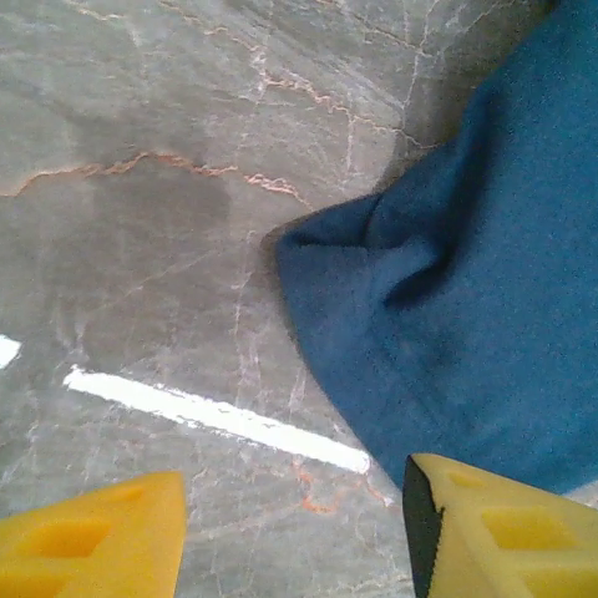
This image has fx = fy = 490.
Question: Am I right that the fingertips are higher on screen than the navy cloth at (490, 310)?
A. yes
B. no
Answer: B.

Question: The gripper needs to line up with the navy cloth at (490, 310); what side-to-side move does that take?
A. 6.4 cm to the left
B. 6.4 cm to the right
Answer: B.

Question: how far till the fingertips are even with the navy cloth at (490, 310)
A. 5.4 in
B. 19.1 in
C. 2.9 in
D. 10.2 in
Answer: C.

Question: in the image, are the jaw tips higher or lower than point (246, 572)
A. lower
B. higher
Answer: B.

